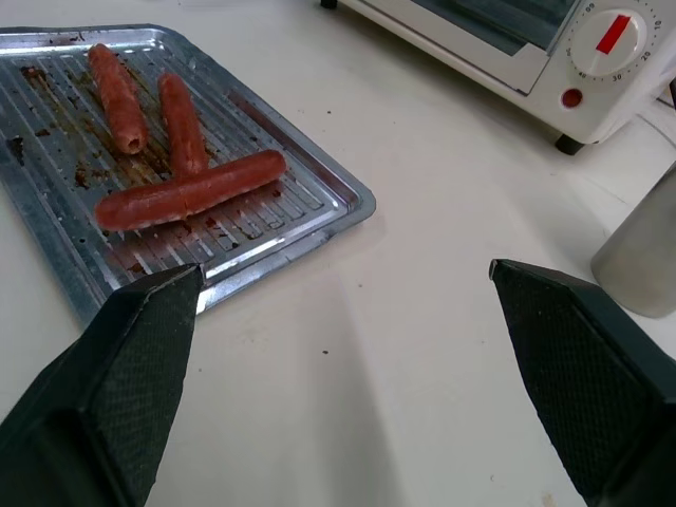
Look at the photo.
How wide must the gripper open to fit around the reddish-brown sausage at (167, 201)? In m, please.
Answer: Looks like 0.017 meters.
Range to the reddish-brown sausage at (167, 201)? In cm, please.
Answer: Roughly 17.8 centimeters from the viewpoint.
